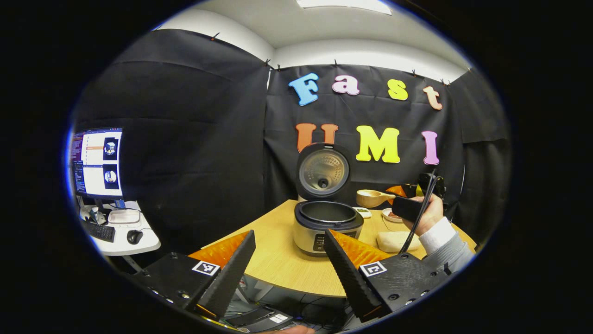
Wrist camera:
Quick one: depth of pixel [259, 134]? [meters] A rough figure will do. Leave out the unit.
1.08
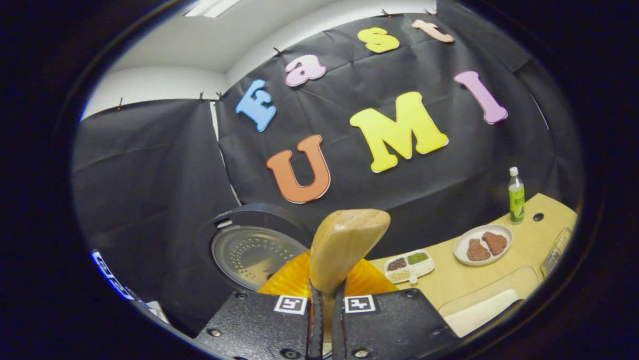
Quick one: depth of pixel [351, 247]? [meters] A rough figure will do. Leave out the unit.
0.07
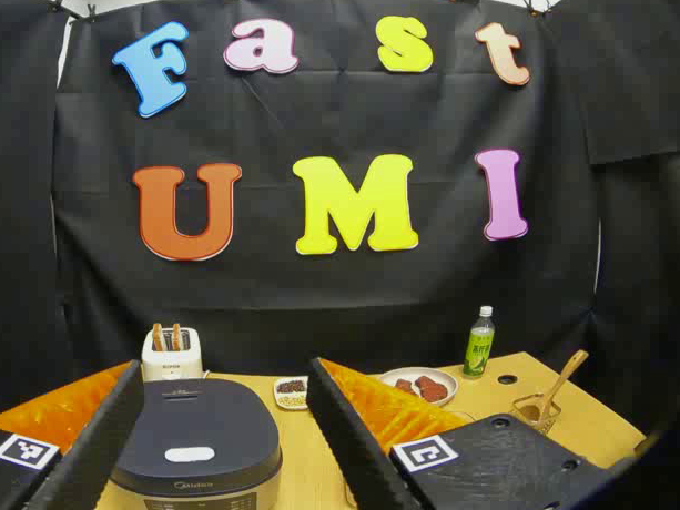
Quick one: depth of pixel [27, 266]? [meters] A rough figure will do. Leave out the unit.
0.68
